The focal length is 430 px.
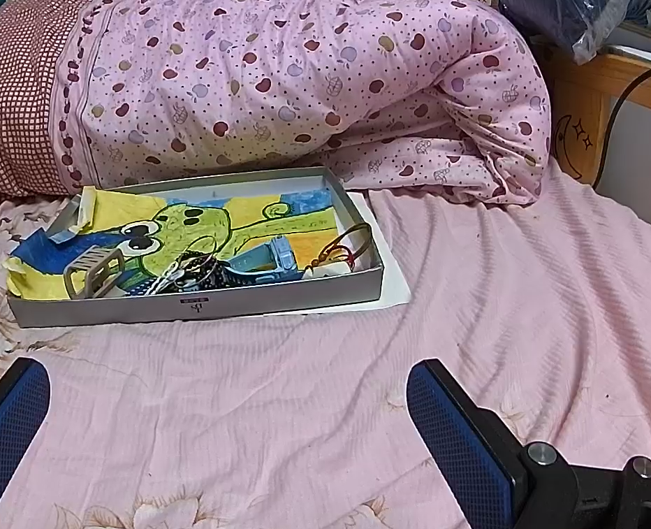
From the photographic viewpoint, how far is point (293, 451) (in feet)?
0.804

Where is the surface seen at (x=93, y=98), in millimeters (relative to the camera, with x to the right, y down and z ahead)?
(-306, -226, 489)

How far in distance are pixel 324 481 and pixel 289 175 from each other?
1.377 feet

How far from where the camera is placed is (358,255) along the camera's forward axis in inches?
15.75

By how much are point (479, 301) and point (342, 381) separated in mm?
143

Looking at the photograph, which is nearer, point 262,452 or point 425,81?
point 262,452

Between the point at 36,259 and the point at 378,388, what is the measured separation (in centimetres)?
36.3

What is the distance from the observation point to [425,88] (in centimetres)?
54.8

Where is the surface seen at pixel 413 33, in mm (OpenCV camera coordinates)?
(118, -268, 455)

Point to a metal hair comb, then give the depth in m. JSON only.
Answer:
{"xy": [96, 270], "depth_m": 0.337}

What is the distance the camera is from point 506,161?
1.636 ft

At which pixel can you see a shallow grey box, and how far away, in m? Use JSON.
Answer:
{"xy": [193, 307], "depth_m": 0.347}

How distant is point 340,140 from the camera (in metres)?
0.590

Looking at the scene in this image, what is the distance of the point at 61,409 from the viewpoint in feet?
0.831

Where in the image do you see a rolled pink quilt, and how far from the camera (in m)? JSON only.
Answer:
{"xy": [270, 89], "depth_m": 0.478}

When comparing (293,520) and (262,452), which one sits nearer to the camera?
(293,520)

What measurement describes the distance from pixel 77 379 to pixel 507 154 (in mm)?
525

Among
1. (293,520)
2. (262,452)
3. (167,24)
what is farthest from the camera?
(167,24)

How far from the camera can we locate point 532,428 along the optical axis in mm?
241

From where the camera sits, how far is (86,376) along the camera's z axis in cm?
28.3
